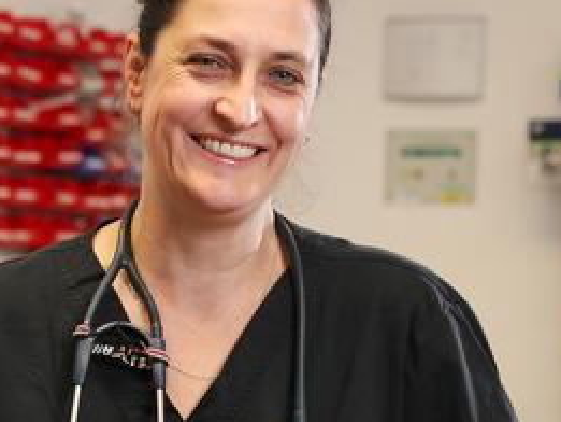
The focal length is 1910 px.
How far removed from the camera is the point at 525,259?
5540 mm

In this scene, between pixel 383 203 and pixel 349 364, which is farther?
pixel 383 203

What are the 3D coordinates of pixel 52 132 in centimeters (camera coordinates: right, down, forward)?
(-66, -23, 554)

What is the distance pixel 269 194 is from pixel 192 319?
14cm

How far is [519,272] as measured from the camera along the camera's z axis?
555cm

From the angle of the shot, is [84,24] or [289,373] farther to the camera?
[84,24]

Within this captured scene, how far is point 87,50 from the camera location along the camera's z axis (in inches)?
218

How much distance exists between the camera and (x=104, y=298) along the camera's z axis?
1.70m

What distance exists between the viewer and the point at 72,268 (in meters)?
1.74

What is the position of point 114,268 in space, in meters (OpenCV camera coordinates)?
(-0.15, 0.05, 1.70)

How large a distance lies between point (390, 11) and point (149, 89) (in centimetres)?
407

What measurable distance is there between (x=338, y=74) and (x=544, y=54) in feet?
2.06

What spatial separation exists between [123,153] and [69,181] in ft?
0.68

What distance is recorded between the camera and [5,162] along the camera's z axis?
17.6 feet

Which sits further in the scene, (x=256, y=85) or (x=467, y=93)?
(x=467, y=93)

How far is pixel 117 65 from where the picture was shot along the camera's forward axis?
5688 mm

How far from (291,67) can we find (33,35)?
3.80 metres

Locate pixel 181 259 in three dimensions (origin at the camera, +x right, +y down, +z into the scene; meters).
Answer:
(-0.09, 0.04, 1.71)

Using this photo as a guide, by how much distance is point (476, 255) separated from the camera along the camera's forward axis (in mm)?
5597

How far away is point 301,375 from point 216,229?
0.49 ft

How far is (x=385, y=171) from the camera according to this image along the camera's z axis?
225 inches
